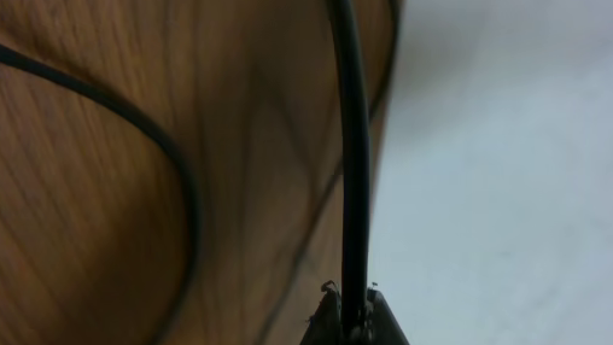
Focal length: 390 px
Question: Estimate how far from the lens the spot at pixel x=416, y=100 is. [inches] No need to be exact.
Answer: 10 in

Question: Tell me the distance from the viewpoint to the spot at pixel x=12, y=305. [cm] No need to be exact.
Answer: 19 cm

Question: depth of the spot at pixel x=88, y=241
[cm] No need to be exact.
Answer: 20 cm

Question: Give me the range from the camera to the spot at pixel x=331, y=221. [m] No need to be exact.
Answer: 0.36 m

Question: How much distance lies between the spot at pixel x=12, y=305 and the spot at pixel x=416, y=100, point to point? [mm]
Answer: 244 mm

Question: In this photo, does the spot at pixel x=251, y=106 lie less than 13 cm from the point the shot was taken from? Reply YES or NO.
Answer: NO

